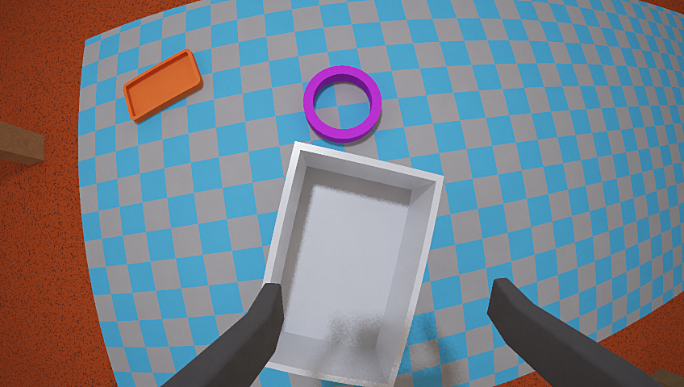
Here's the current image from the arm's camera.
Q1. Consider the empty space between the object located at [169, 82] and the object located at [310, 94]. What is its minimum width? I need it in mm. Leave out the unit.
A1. 150

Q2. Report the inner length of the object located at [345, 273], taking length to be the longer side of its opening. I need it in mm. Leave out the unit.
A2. 216

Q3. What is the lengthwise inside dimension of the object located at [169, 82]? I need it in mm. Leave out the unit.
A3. 110

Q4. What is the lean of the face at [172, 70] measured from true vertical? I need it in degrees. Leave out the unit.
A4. 90

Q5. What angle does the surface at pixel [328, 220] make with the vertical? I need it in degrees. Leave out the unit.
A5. 90

